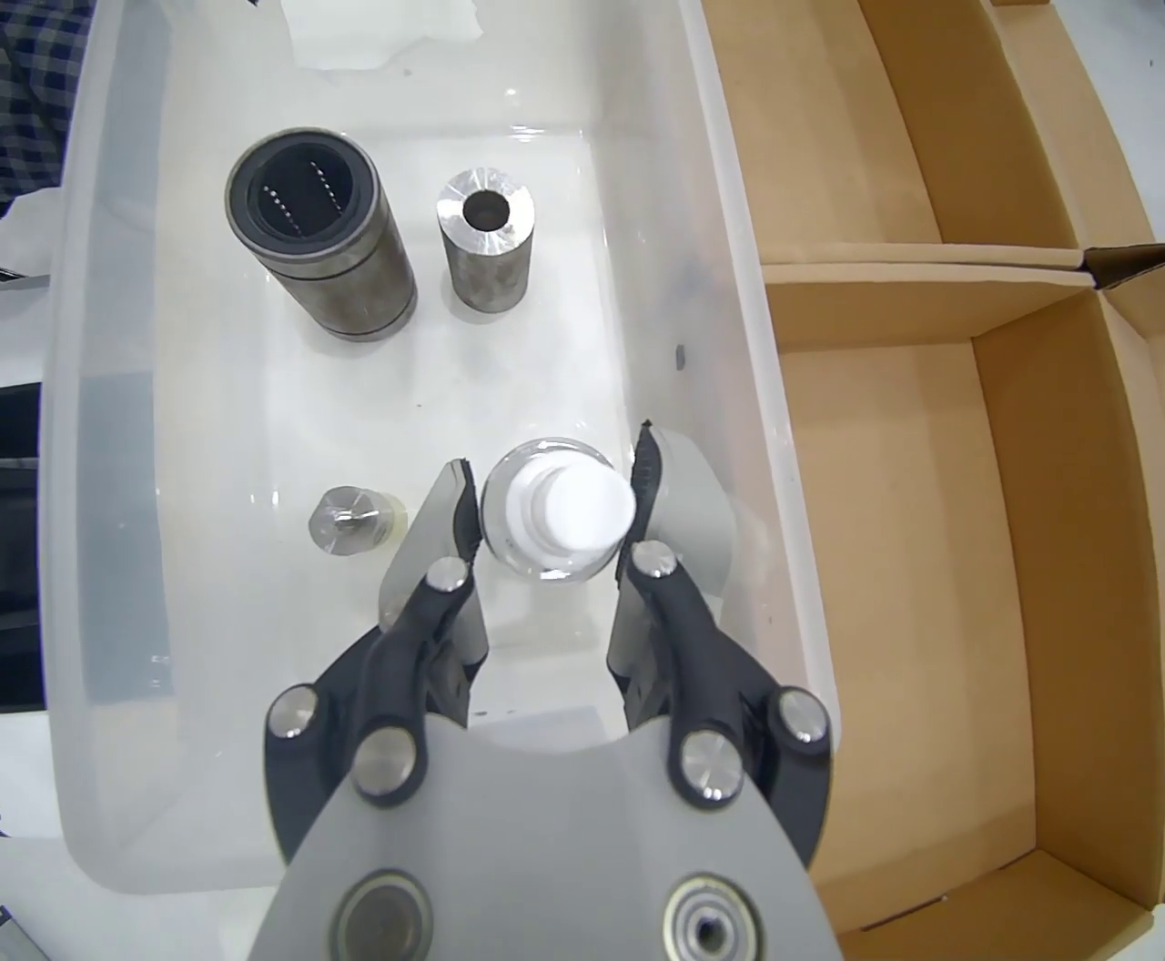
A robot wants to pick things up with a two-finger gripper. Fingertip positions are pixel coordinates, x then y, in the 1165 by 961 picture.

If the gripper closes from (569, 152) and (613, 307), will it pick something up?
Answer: No

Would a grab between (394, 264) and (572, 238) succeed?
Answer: No

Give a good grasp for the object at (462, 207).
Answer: [[431, 215], [550, 280]]

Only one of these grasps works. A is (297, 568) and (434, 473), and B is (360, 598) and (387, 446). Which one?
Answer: B

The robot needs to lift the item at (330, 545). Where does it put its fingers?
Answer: [[365, 465], [368, 576]]

